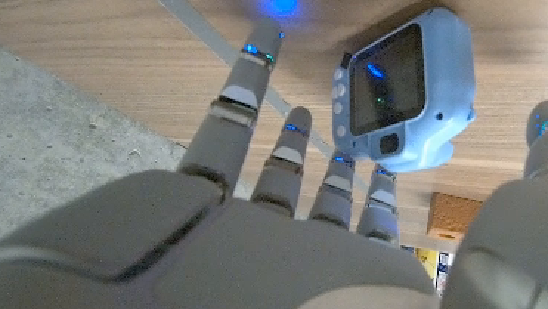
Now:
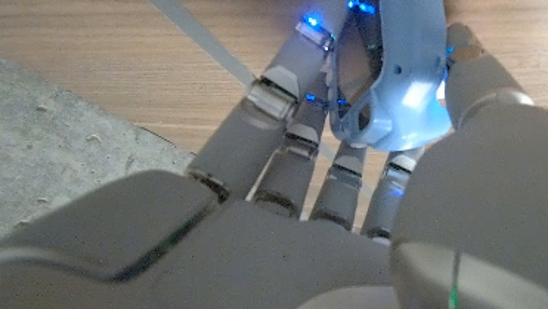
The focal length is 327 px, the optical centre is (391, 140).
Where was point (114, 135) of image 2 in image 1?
[152, 149]
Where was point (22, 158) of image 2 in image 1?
[75, 171]
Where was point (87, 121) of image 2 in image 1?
[130, 137]
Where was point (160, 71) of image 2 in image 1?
[200, 95]
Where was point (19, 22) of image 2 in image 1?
[85, 54]
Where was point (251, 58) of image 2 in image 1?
[283, 86]
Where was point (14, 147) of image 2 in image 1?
[68, 160]
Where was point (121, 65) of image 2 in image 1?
[167, 90]
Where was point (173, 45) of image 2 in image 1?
[216, 74]
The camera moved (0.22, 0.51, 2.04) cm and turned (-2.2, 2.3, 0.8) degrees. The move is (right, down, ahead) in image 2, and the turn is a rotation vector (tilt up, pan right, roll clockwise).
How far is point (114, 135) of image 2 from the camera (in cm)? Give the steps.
Match in image 1: (152, 149)
Lens distortion: small
With the camera's turn undone = (152, 149) rotated by (2.2, -2.3, -0.8) degrees = (131, 140)
Parallax in x = 131 - 114 = 17 px
Pixels from centre = 131 - 391 = -260 px
Depth = (focal length * move right - pixels from centre * move ahead) / parallax = (327 * 0.22 - (-260) * 2.04) / 17 = (71.94 - (-530.4)) / 17 = 602.34 / 17 = 35.4 cm
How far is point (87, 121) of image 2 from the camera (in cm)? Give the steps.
Match in image 1: (130, 137)
Lens distortion: small
With the camera's turn undone = (130, 137) rotated by (2.2, -2.3, -0.8) degrees = (107, 128)
Parallax in x = 107 - 87 = 20 px
Pixels from centre = 107 - 391 = -284 px
Depth = (focal length * move right - pixels from centre * move ahead) / parallax = (327 * 0.22 - (-284) * 2.04) / 20 = (71.94 - (-579.36)) / 20 = 651.3 / 20 = 32.6 cm
